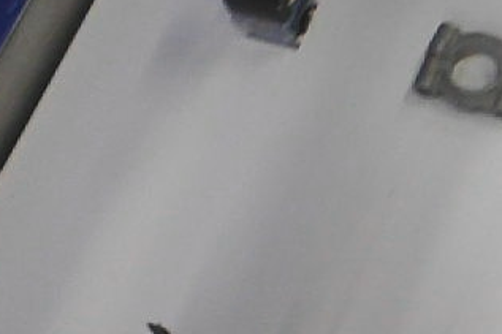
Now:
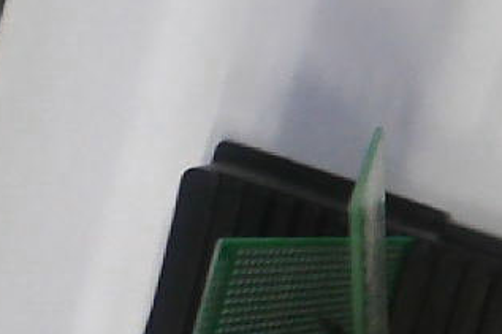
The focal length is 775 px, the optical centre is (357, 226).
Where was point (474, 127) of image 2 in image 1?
out of view
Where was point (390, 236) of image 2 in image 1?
out of view
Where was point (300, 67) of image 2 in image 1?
out of view
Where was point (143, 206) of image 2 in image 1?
out of view
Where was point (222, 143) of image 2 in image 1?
out of view
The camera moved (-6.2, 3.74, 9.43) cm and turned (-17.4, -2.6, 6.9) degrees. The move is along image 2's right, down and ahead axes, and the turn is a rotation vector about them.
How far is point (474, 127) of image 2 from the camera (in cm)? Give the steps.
In image 1: out of view, so can't triangulate
Depth by eye ≈ 27.0 cm
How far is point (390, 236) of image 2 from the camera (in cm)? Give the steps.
In image 1: out of view, so can't triangulate
Depth by eye ≈ 24.8 cm
